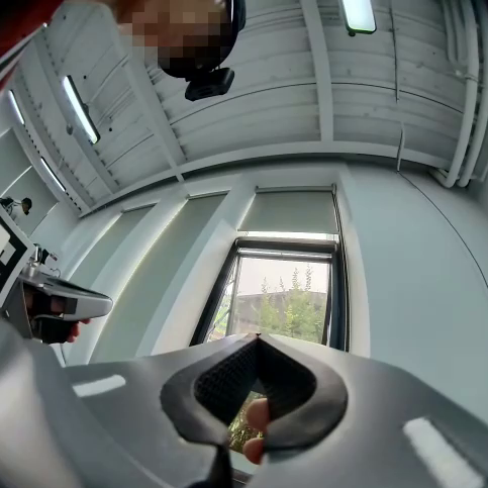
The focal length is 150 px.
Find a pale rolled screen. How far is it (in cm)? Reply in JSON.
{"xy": [294, 213], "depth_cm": 114.4}
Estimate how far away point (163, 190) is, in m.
1.76
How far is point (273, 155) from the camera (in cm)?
125.6
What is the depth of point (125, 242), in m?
1.18
